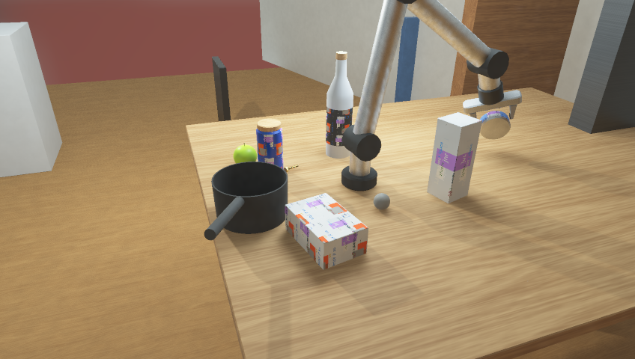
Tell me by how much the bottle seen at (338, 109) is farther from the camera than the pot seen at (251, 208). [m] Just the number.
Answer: 0.304
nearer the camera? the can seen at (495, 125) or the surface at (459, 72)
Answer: can seen at (495, 125)
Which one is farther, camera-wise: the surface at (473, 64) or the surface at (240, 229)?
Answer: surface at (473, 64)
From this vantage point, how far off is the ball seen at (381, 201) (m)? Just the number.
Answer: 1.026
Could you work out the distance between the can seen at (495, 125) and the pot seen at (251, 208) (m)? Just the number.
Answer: 0.768
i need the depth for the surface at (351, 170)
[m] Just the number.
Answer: 1.134
